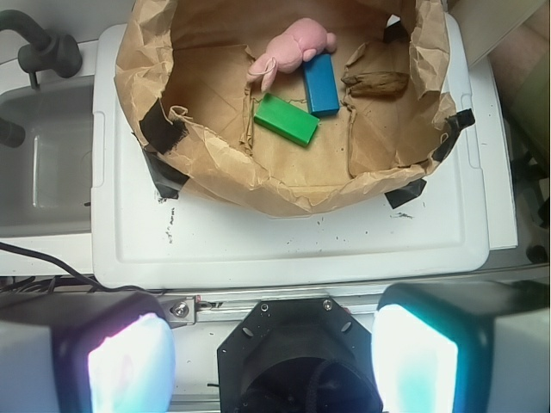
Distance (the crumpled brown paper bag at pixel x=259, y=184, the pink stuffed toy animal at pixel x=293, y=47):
17.4 centimetres.
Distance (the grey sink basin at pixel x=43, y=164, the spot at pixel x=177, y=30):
24.8 centimetres.
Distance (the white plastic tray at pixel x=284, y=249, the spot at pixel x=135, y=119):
17.9 centimetres.
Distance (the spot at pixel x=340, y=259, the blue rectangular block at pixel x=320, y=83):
17.9 centimetres.
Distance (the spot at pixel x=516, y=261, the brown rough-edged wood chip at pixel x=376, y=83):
24.5 centimetres.
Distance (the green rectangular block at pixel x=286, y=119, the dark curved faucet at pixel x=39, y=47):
27.2 centimetres.
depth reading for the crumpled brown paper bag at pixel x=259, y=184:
16.7 centimetres.
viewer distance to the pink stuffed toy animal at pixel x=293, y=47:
26.5 centimetres.
